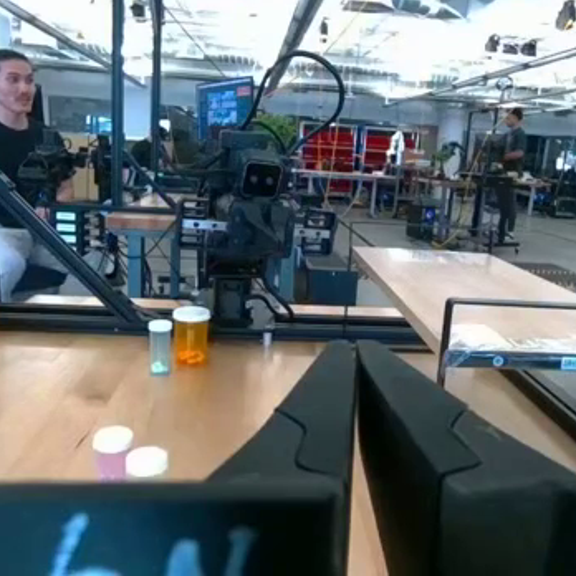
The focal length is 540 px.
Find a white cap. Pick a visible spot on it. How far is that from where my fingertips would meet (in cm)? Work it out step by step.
Where the fingertips would meet: at (364, 365), depth ≈ 10.9 cm
White cap: at (149, 459), depth ≈ 35.6 cm
Forward = object depth − fingertip depth = 35.6 − 10.9 = 24.7 cm
Right of the fingertips ≈ -12.0 cm
Down from the fingertips ≈ 10.5 cm
Distance = √(forward² + right² + down²) = √(24.7² + (-12.0)² + 10.5²) = 29.4 cm
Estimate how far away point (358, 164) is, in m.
4.47
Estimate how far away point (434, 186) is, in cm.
443.4
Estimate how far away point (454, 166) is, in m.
4.54
